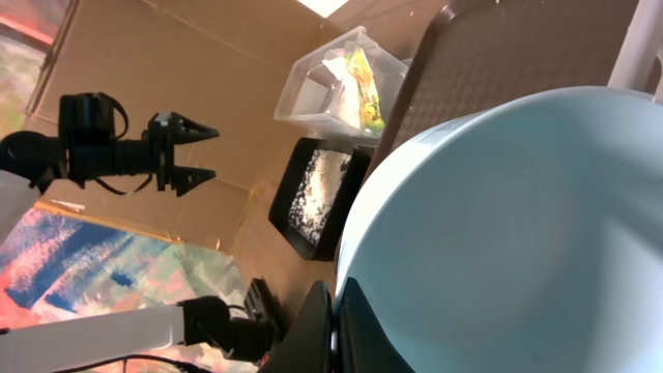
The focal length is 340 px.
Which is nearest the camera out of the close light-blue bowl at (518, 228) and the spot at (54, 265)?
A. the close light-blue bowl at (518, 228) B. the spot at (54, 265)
A
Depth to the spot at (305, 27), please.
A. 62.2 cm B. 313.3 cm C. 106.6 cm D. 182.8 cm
C
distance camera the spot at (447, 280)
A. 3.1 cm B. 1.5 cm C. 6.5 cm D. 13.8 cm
D
